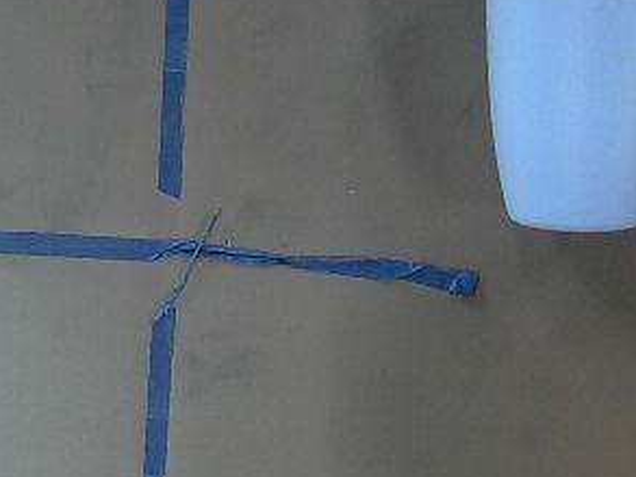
Query: Guess how far the point at (563, 298) is from the lens.
a) 23.9 cm
b) 45.7 cm
c) 12.5 cm
Result: b)
Query: Need depth of the point at (1, 168) from the camera.
a) 88.4 cm
b) 42.6 cm
Result: b)
Query: Can you tell how far the point at (472, 3) is from the camera?
a) 85.9 cm
b) 44.4 cm
c) 22.9 cm
Result: b)
Query: camera to the point at (244, 176) distance pls
a) 80.0 cm
b) 43.7 cm
Result: b)
Query: distance camera the point at (252, 187)
a) 382.5 cm
b) 43.8 cm
c) 185.8 cm
d) 90.2 cm
Result: b)
Query: how far the point at (1, 168) from the point at (252, 187)
a) 20.8 cm
b) 10.9 cm
c) 76.1 cm
d) 39.8 cm
Result: b)
Query: What depth does the camera see the point at (354, 178) at?
a) 44.3 cm
b) 213.5 cm
c) 468.7 cm
d) 97.3 cm
Result: a)
Query: Depth estimate for the point at (237, 109), please.
a) 30.2 cm
b) 62.5 cm
c) 43.5 cm
Result: c)
